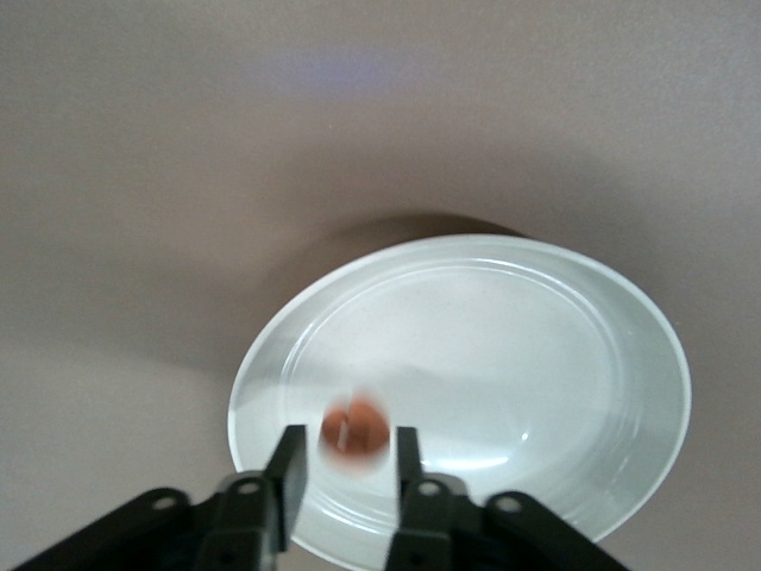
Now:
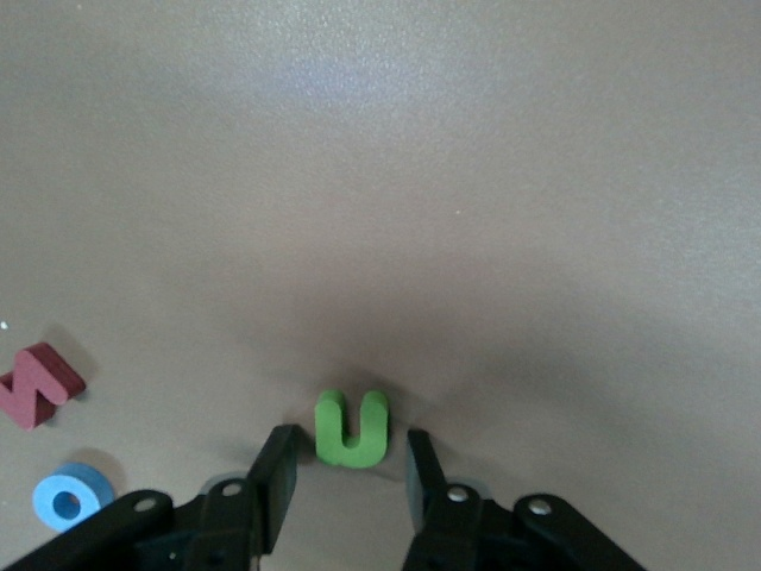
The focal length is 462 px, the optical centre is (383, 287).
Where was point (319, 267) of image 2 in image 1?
out of view
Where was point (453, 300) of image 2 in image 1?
out of view
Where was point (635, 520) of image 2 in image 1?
out of view
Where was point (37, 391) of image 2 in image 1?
out of view
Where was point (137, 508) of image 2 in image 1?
on the gripper
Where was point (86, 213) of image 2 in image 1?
out of view
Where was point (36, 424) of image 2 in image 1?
out of view
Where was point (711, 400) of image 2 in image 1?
out of view
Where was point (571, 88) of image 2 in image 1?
out of view
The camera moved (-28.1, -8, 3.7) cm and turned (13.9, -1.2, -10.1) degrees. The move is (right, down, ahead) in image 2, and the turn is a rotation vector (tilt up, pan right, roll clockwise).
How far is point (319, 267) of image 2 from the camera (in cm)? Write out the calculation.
In image 1: out of view, so can't triangulate
Depth by eye ≈ 14.5 cm
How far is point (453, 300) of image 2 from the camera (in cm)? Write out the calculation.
In image 1: out of view, so can't triangulate
Depth by eye ≈ 14.4 cm
